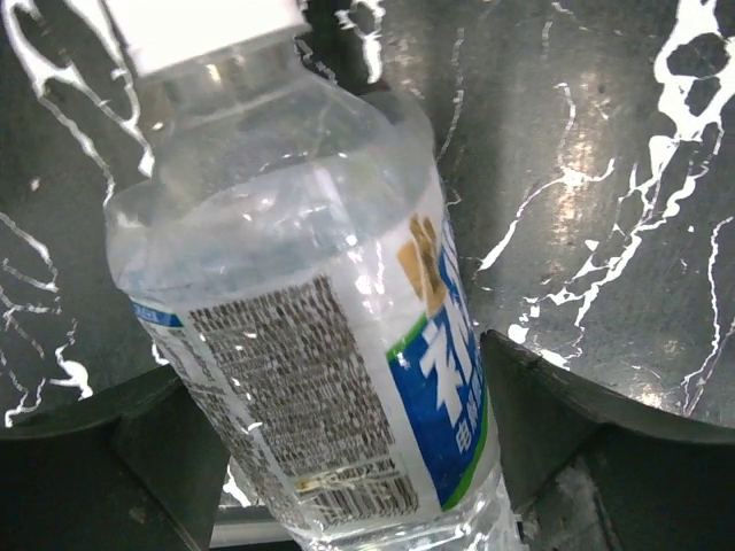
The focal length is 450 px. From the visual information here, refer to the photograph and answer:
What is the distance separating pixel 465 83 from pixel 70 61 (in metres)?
0.10

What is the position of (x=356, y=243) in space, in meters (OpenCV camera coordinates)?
(-0.002, -0.005, 0.068)

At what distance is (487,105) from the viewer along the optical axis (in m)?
0.12

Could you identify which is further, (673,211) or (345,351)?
(673,211)

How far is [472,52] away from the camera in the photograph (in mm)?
116

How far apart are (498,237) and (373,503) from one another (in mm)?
88

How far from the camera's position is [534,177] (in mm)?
134

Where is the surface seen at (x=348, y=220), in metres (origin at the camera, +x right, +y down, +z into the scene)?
(-0.003, -0.009, 0.068)

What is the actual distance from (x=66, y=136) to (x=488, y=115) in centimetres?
11.5

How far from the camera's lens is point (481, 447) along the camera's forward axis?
0.325ft

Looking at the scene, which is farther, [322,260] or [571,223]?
[571,223]

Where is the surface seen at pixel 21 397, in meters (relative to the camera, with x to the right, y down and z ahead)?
(-0.125, 0.042, 0.159)

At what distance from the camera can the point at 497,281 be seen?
0.15 metres

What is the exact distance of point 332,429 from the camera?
84mm

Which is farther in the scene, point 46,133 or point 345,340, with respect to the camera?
point 46,133

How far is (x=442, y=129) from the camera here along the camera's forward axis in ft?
0.41

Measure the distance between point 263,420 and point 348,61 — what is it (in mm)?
90

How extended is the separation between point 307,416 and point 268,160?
46mm

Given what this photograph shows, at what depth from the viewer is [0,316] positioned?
14.2 centimetres

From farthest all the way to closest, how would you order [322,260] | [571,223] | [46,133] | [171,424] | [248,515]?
[248,515]
[571,223]
[46,133]
[171,424]
[322,260]

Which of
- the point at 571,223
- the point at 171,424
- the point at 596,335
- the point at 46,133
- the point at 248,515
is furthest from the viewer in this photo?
the point at 248,515

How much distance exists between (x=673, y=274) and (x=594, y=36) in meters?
0.09

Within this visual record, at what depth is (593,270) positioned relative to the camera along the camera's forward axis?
0.499 feet
